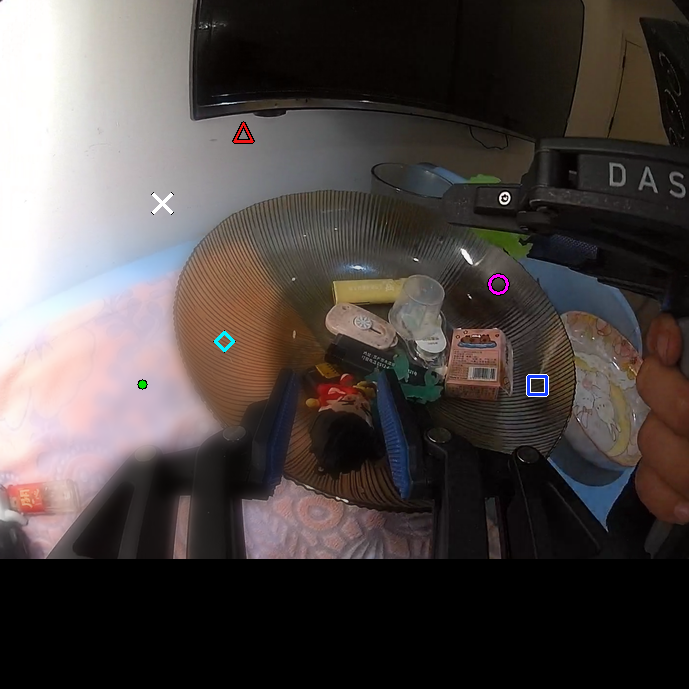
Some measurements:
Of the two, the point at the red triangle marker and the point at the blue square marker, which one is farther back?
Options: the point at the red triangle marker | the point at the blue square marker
the point at the red triangle marker
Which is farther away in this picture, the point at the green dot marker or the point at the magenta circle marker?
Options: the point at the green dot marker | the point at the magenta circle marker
the point at the magenta circle marker
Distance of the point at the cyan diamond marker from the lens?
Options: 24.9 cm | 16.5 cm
16.5 cm
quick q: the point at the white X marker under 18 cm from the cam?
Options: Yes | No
No
